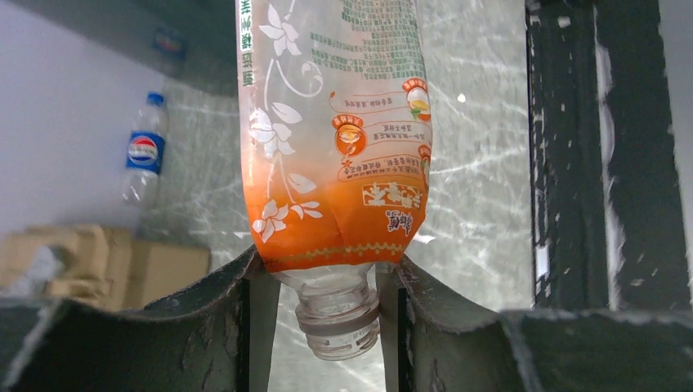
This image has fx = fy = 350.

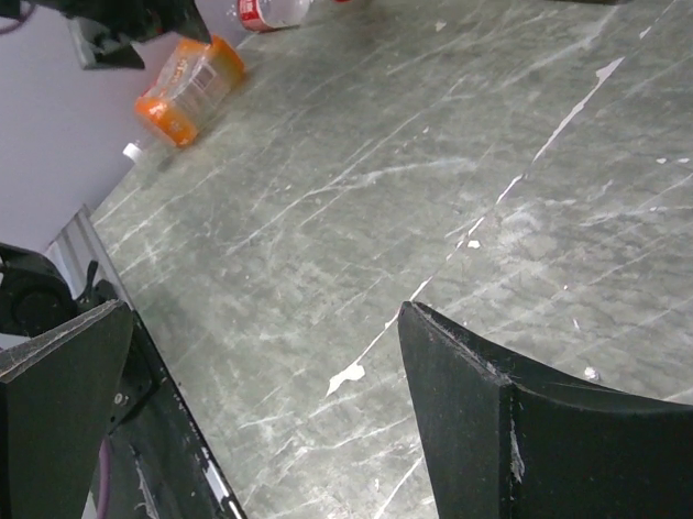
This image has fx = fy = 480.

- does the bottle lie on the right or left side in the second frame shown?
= left
